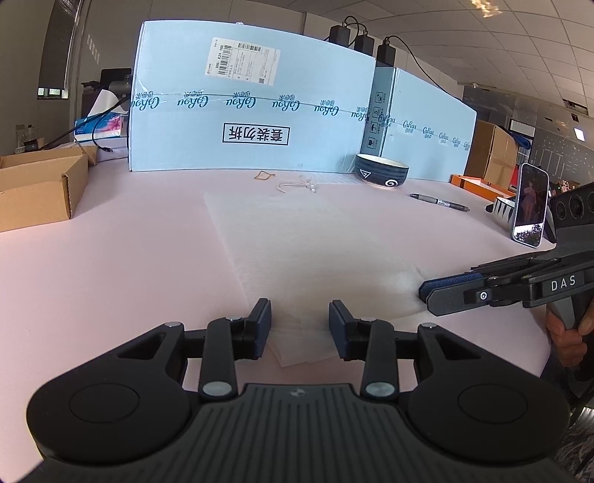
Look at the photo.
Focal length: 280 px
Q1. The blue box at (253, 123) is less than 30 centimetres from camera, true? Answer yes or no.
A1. no

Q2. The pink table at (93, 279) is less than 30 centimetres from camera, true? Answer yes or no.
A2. yes

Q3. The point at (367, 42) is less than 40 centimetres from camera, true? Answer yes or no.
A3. no

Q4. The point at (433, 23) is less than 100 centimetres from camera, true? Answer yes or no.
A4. no

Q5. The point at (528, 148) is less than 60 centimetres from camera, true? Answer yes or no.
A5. no

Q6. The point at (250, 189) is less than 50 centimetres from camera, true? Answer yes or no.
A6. yes

